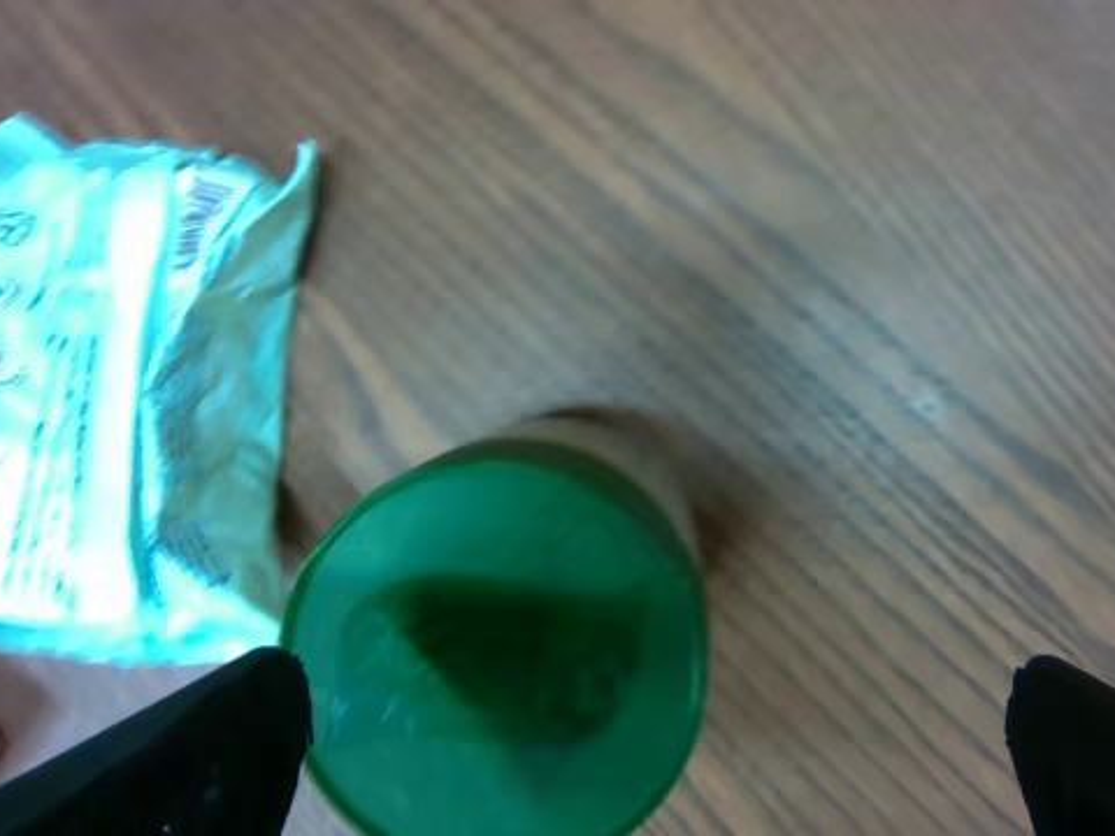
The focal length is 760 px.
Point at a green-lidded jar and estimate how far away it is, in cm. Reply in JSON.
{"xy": [495, 618], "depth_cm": 11.1}
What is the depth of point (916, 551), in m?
0.195
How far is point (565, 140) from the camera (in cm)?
19.1
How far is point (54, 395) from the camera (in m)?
0.163
